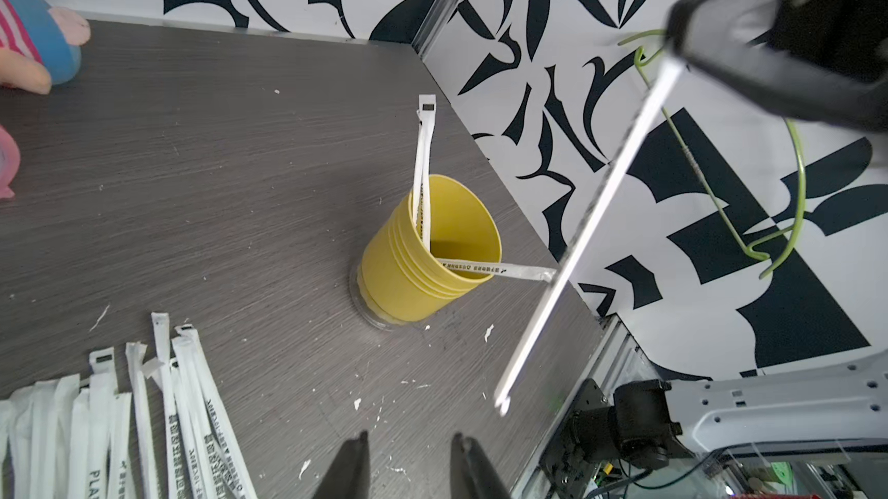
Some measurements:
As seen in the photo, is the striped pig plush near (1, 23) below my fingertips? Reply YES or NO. NO.
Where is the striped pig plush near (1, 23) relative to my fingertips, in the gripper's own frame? Left 326 millimetres, up 123 millimetres and forward 268 millimetres.
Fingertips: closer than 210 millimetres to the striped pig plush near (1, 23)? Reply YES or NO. NO.
